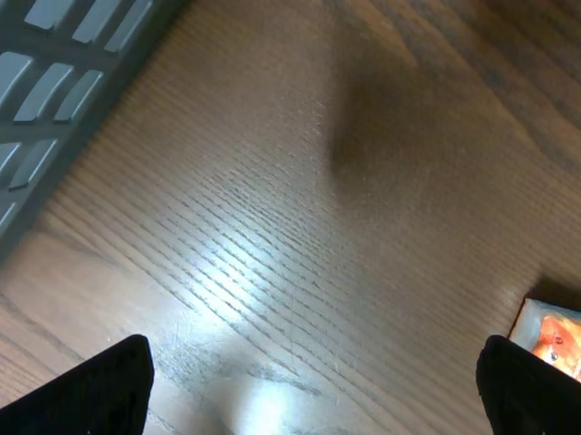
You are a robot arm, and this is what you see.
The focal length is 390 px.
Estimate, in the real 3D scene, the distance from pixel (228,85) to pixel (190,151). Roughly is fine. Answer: 0.04 meters.
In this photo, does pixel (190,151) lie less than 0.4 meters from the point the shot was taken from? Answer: Yes.
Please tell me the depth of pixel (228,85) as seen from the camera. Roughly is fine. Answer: 0.21 meters.
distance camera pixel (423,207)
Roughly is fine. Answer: 0.21 meters.
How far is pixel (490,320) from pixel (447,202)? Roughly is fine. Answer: 0.07 meters.
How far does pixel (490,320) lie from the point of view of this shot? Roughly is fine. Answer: 0.21 meters.
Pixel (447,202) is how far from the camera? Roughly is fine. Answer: 0.21 meters.
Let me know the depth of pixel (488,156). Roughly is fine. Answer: 0.20 meters.
